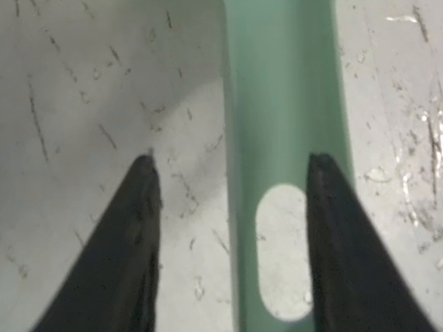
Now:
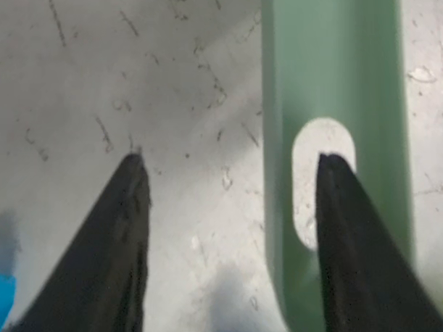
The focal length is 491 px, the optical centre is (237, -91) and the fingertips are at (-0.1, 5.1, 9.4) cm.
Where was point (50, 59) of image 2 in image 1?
[32, 175]
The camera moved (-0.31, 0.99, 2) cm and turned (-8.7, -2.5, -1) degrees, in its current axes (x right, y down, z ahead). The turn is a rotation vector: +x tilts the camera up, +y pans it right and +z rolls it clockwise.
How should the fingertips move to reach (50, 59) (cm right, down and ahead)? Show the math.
Same point in image 1: (32, 175)
Lens distortion: small, but non-square pixels can throw off triangulation
Depth by eye ≈ 12.3 cm
Right of the camera ≈ -4.7 cm
Down from the camera ≈ 3.5 cm
From the fingertips = (right, down, depth) − fingertips = (-4.7, 3.5, 12.3) − (-0.1, 5.1, 9.4) = (-4.6, -1.6, 2.9) cm
Between the fingers? no
